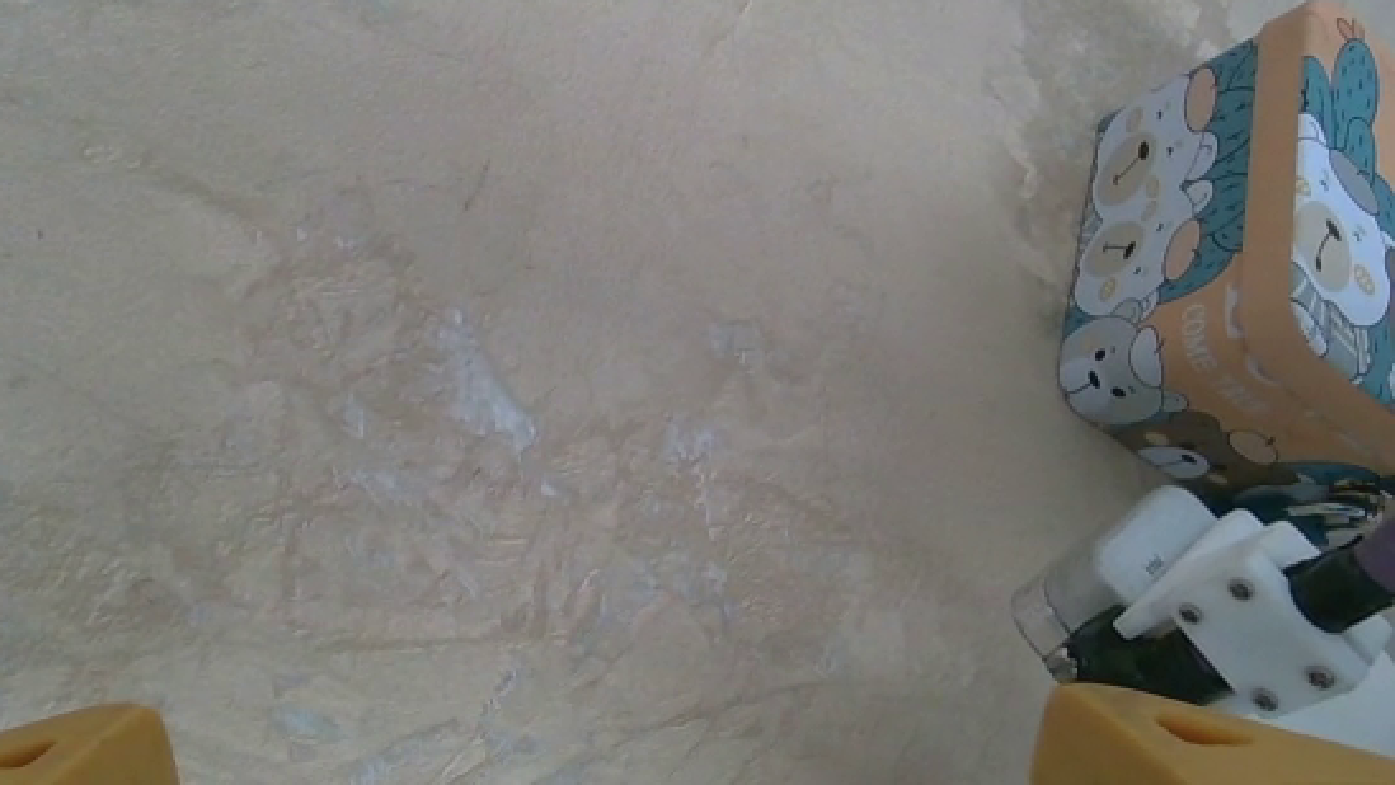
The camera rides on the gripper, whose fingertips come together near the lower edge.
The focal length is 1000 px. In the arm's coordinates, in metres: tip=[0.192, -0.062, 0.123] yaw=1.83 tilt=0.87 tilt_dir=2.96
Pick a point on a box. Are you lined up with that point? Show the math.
Box: pixel (1238, 313)
Where the gripper would land, going straight down: (340, 723)
Error right in the image ≈ 0.213 m
Error up in the image ≈ 0.101 m
Image right, in the arm's axes = (cos(yaw), sin(yaw)) = (cos(1.83), sin(1.83)) = (-0.256, 0.967)
Image up, in the arm's axes = (-sin(yaw), cos(yaw)) = (-0.967, -0.256)
Move = error right × image right + error up × image up = 0.213 × (-0.256, 0.967) + 0.101 × (-0.967, -0.256) = (-0.152, 0.180) m
New position = tip + move = (0.192, -0.062) + (-0.152, 0.180) = (0.040, 0.118) m
Distance to move = √((-0.152)² + 0.180²) = 0.236 m
Lined up (within 0.02 m)? 0.236 ≥ 0.02, so no
